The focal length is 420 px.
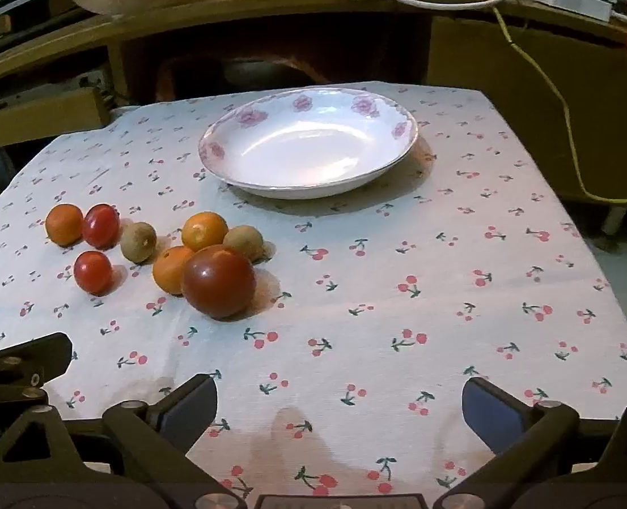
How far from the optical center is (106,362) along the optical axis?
222 mm

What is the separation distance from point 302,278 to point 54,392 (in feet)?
0.559

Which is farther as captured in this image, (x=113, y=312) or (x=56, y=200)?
(x=56, y=200)

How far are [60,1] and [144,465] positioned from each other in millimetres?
1011

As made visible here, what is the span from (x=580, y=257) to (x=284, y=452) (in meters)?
0.225

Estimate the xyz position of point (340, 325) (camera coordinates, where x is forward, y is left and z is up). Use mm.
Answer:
(227, -15, -39)

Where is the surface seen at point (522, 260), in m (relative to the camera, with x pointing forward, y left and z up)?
(0.249, -0.135, -0.002)

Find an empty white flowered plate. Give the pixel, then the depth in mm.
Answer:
(309, 147), 370 mm

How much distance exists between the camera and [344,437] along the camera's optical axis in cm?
17.9

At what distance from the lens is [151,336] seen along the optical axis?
9.24 inches

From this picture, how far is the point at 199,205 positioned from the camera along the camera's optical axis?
33.2cm

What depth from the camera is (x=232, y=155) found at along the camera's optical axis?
36.1 cm

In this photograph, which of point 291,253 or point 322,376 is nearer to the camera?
point 322,376

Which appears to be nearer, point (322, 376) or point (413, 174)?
point (322, 376)

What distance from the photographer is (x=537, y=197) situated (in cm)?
30.0

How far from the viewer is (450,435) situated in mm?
173

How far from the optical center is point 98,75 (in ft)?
1.604

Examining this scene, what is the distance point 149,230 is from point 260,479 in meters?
0.188

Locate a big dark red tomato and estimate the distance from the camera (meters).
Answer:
(219, 281), 0.222 meters
